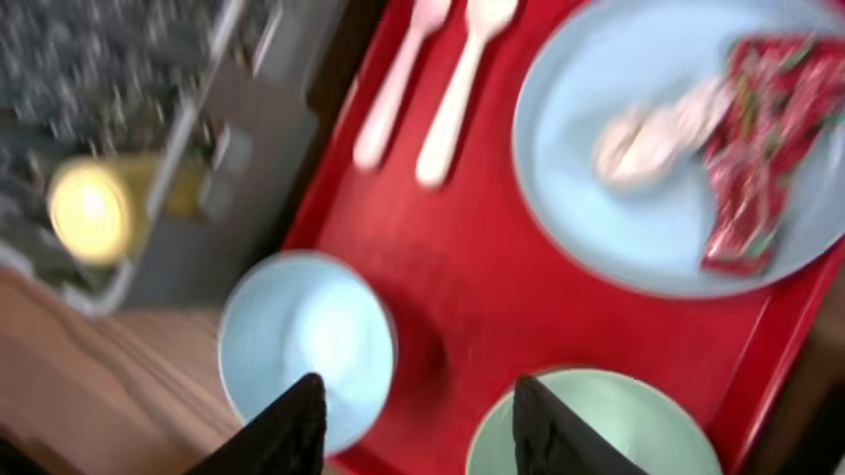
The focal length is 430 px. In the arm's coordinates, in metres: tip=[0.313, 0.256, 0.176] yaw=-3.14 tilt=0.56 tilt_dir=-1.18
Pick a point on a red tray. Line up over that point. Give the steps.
Red tray: pixel (506, 314)
Going straight down, the gripper lands at: (487, 316)
Error right in the picture ≈ 0.013 m
Error up in the picture ≈ 0.001 m
Picture right, in the arm's axes = (cos(yaw), sin(yaw)) = (cos(-3.14), sin(-3.14)) = (-1.000, -0.002)
Picture up, in the arm's axes = (-sin(yaw), cos(yaw)) = (0.002, -1.000)
Move = error right * picture right + error up * picture up = 0.013 * (-1.000, -0.002) + 0.001 * (0.002, -1.000) = (-0.013, -0.001) m
New position = tip + move = (0.313, 0.256) + (-0.013, -0.001) = (0.300, 0.255) m
Length of the move = sqrt((-0.013)^2 + (-0.001)^2) = 0.013 m
Already lined up (within 0.02 m)? 0.013 < 0.02, so yes
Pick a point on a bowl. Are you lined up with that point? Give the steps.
Bowl: pixel (306, 323)
Going straight down, the gripper lands at: (487, 316)
Error right in the picture ≈ -0.126 m
Error up in the picture ≈ -0.010 m
Picture right, in the arm's axes = (cos(yaw), sin(yaw)) = (cos(-3.14), sin(-3.14)) = (-1.000, -0.002)
Picture up, in the arm's axes = (-sin(yaw), cos(yaw)) = (0.002, -1.000)
Move = error right * picture right + error up * picture up = -0.126 * (-1.000, -0.002) + (-0.010) * (0.002, -1.000) = (0.126, 0.010) m
New position = tip + move = (0.313, 0.256) + (0.126, 0.010) = (0.439, 0.266) m
Length of the move = sqrt(0.126^2 + 0.010^2) = 0.126 m
Lined up (within 0.02 m)? 0.126 >= 0.02, so no
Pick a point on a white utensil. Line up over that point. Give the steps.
White utensil: pixel (444, 140)
Going straight down, the gripper lands at: (487, 316)
Error right in the picture ≈ -0.027 m
Error up in the picture ≈ 0.115 m
Picture right, in the arm's axes = (cos(yaw), sin(yaw)) = (cos(-3.14), sin(-3.14)) = (-1.000, -0.002)
Picture up, in the arm's axes = (-sin(yaw), cos(yaw)) = (0.002, -1.000)
Move = error right * picture right + error up * picture up = -0.027 * (-1.000, -0.002) + 0.115 * (0.002, -1.000) = (0.027, -0.115) m
New position = tip + move = (0.313, 0.256) + (0.027, -0.115) = (0.340, 0.141) m
Length of the move = sqrt(0.027^2 + (-0.115)^2) = 0.118 m
Already lined up (within 0.02 m)? 0.118 >= 0.02, so no
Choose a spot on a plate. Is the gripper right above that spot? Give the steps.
Plate: pixel (635, 48)
Going straight down, the gripper lands at: (487, 316)
Error right in the picture ≈ 0.093 m
Error up in the picture ≈ 0.166 m
Picture right, in the arm's axes = (cos(yaw), sin(yaw)) = (cos(-3.14), sin(-3.14)) = (-1.000, -0.002)
Picture up, in the arm's axes = (-sin(yaw), cos(yaw)) = (0.002, -1.000)
Move = error right * picture right + error up * picture up = 0.093 * (-1.000, -0.002) + 0.166 * (0.002, -1.000) = (-0.093, -0.166) m
New position = tip + move = (0.313, 0.256) + (-0.093, -0.166) = (0.220, 0.090) m
Length of the move = sqrt((-0.093)^2 + (-0.166)^2) = 0.190 m
Lined up (within 0.02 m)? 0.190 >= 0.02, so no
